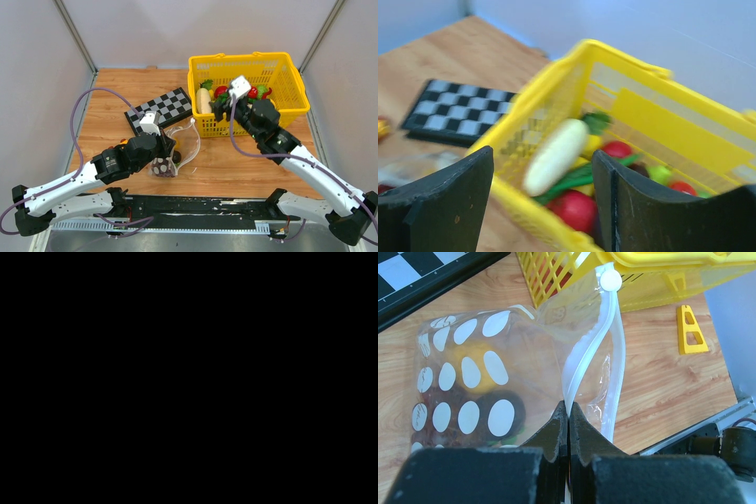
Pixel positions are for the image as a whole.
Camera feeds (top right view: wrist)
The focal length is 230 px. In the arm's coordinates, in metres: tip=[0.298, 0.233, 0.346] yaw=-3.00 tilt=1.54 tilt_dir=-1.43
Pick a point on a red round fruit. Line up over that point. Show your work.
Red round fruit: at (575, 210)
Going straight down, the gripper lands at: (531, 202)
Error right in the image ≈ 0.077 m
Error up in the image ≈ 0.037 m (measured in the arm's xy plane; from this camera angle, the point appears below the landing spot)
Image right, in the arm's axes = (cos(yaw), sin(yaw)) = (cos(-3.00), sin(-3.00)) = (-0.990, -0.141)
Image up, in the arm's axes = (-sin(yaw), cos(yaw)) = (0.141, -0.990)
Move = error right × image right + error up × image up = 0.077 × (-0.990, -0.141) + 0.037 × (0.141, -0.990) = (-0.071, -0.047) m
Target = tip + move = (0.298, 0.233) + (-0.071, -0.047) = (0.227, 0.186) m
Length of the move = √((-0.071)² + (-0.047)²) = 0.085 m
Lined up before moving (within 0.02 m)? 0.085 ≥ 0.02, so no
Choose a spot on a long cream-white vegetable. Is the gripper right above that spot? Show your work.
Long cream-white vegetable: at (556, 155)
Going straight down, the gripper lands at: (531, 202)
Error right in the image ≈ 0.042 m
Error up in the image ≈ 0.113 m
Image right, in the arm's axes = (cos(yaw), sin(yaw)) = (cos(-3.00), sin(-3.00)) = (-0.990, -0.141)
Image up, in the arm's axes = (-sin(yaw), cos(yaw)) = (0.141, -0.990)
Move = error right × image right + error up × image up = 0.042 × (-0.990, -0.141) + 0.113 × (0.141, -0.990) = (-0.026, -0.118) m
Target = tip + move = (0.298, 0.233) + (-0.026, -0.118) = (0.272, 0.115) m
Length of the move = √((-0.026)² + (-0.118)²) = 0.121 m
Lined up (within 0.02 m)? 0.121 ≥ 0.02, so no
